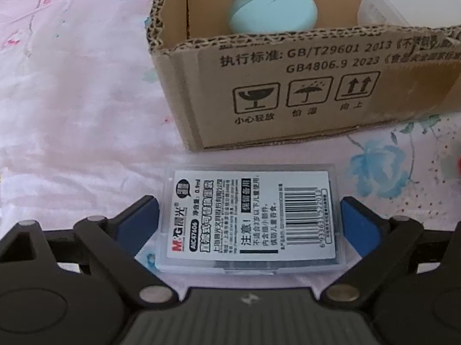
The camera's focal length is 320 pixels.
[request] How far does the cardboard box located at x=339, y=77 sit from the white container located at x=439, y=2?
[reply] ~10.5cm
[request] The white printed label located at x=228, y=215 — how long is it?
[reply] ~7.6cm
[request] Which is the far one, the white printed label located at x=228, y=215 or the white container located at x=439, y=2?
[reply] The white container
